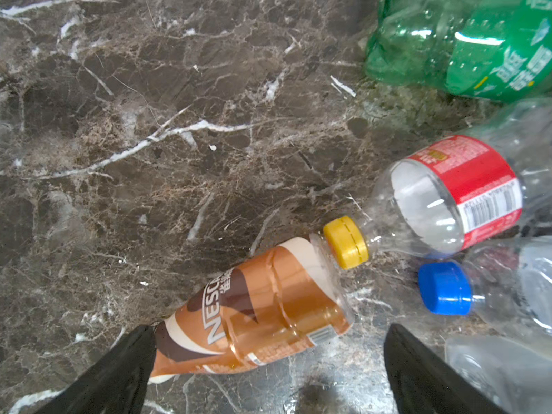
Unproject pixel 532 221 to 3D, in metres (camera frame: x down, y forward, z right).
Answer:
(0.010, 0.175, 0.187)

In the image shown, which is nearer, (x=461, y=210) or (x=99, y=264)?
(x=461, y=210)

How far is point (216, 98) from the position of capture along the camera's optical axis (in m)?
0.203

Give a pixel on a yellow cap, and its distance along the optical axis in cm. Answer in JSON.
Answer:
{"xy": [346, 243], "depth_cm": 14.1}

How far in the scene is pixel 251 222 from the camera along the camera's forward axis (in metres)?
0.189

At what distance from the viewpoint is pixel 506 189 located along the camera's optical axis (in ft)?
0.394

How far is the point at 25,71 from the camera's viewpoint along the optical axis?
8.67 inches

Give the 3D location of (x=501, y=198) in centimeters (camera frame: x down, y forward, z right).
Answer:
(-0.4, 12.0, 11.3)

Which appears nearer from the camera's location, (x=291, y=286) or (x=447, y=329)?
(x=291, y=286)

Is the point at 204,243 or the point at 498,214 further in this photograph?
the point at 204,243

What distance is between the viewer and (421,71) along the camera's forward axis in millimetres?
159

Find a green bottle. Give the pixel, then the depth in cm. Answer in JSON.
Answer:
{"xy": [484, 47], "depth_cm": 14.0}

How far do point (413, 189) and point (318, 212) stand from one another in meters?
0.070

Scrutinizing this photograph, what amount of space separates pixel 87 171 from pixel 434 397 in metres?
0.269

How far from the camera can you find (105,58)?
215mm

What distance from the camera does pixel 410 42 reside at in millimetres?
147

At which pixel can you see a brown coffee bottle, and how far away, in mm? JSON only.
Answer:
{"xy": [251, 308], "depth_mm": 128}

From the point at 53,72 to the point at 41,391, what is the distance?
0.270 meters

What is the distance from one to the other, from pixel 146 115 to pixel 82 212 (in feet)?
0.325

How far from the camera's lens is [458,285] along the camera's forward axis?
14.2 centimetres
